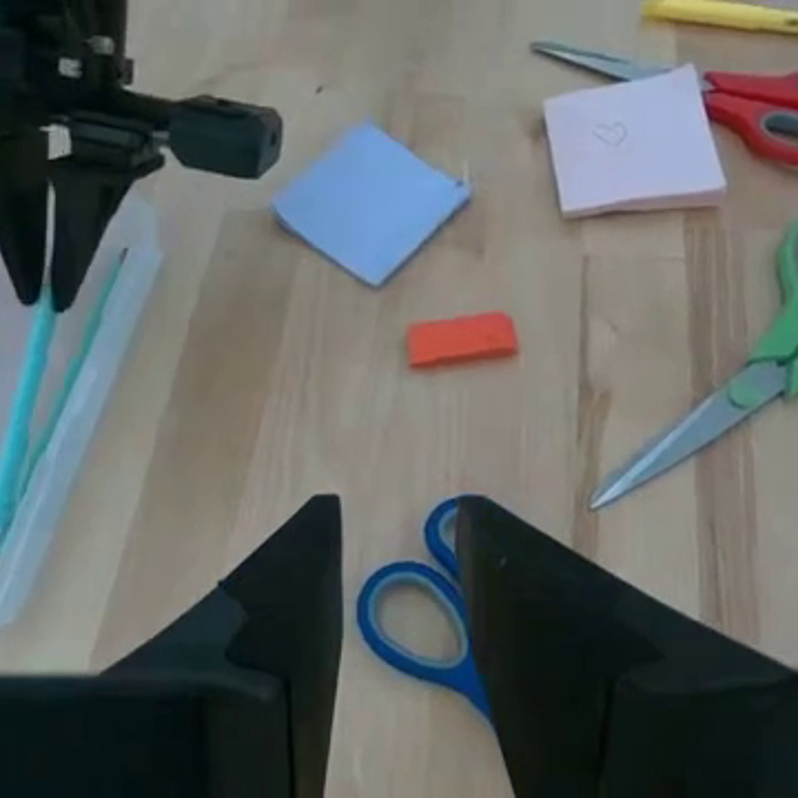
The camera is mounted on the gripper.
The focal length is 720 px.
**To close the gap between the orange rectangular eraser and the pink notepad by moving only the orange rectangular eraser, which way should the arm slide it in the image, right or left?**
Right.

**In a NumPy image array indexed as img[row, col] with row 0 at the top, is the row index of the pink notepad larger than that of the orange rectangular eraser?**
No.

**Turning the camera which way, right or left, would succeed in moving the pink notepad toward the centre of the frame?**
Right.

**From the camera's point of view, which way should the gripper move to get away from the orange rectangular eraser, right or left?**
Left.

